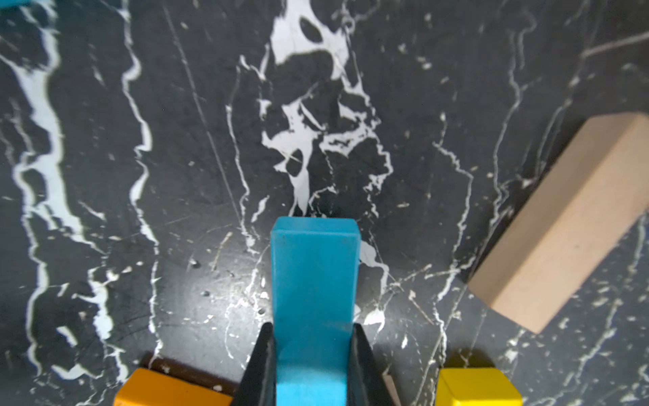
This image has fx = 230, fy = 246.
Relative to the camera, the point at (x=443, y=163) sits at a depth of 4 inches.
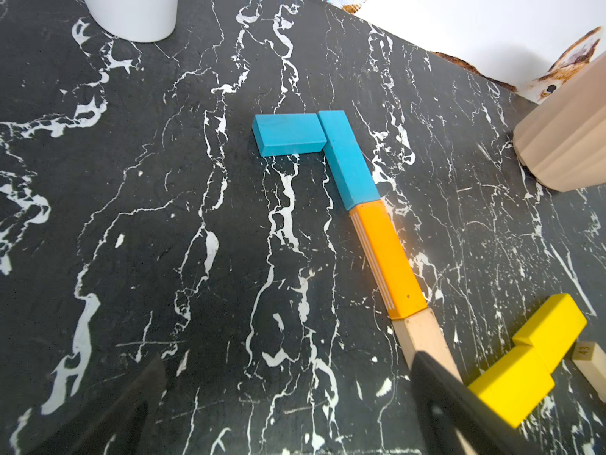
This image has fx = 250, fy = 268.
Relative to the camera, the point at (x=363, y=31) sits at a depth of 13 inches.
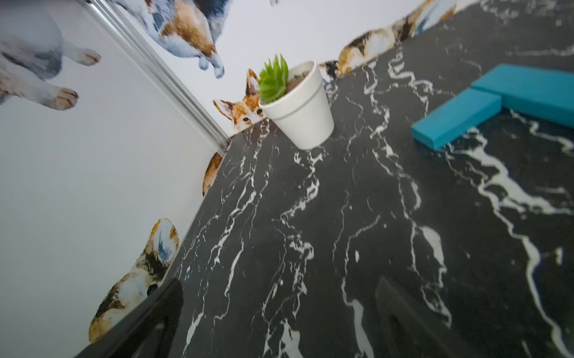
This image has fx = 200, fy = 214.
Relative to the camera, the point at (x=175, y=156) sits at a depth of 19 inches.
